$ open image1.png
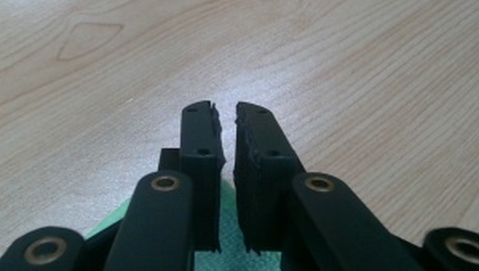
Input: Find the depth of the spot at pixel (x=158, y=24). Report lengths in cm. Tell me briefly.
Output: Maybe 14.8 centimetres.
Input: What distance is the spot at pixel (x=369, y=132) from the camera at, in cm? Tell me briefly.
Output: About 15.1 centimetres from the camera.
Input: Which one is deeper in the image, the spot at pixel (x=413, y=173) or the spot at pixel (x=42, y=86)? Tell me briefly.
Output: The spot at pixel (x=413, y=173) is further away.
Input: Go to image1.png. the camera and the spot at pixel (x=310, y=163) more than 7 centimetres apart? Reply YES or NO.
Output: YES
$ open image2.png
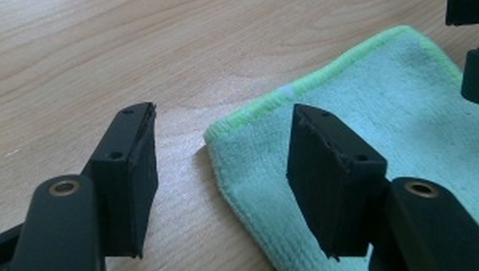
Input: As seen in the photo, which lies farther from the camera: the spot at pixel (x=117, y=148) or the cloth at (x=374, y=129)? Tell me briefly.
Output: I think the cloth at (x=374, y=129).
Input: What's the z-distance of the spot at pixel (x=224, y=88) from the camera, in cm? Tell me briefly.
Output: About 14.6 centimetres from the camera.
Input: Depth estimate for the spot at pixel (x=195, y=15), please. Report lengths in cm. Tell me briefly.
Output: The camera is 16.0 centimetres from the spot at pixel (x=195, y=15).
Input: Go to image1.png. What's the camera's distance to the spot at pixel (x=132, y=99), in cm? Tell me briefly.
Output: Around 13.2 centimetres.
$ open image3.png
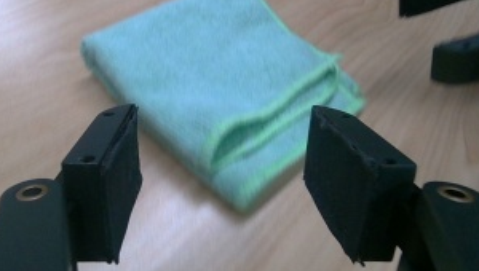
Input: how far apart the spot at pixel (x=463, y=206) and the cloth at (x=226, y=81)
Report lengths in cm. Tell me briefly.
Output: Estimated: 13.8 centimetres.
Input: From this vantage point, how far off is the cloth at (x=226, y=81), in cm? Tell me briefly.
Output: 19.2 centimetres, roughly.
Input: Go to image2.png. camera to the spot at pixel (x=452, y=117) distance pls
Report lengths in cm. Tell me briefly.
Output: It's about 16.0 centimetres away.
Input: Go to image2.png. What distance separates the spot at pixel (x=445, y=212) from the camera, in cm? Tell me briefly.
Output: The depth is 6.8 centimetres.
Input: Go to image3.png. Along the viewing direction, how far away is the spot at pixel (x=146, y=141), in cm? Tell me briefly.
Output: Close to 18.4 centimetres.
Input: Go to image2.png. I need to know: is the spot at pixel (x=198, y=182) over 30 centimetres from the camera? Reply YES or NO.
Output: NO
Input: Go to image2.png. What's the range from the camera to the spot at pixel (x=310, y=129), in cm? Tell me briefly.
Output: Depth: 9.2 centimetres.
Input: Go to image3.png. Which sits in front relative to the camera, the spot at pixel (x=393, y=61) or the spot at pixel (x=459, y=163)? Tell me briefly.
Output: It looks like the spot at pixel (x=459, y=163) is nearer.
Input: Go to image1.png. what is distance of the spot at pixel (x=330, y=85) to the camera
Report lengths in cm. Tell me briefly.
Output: 15.5 centimetres, roughly.
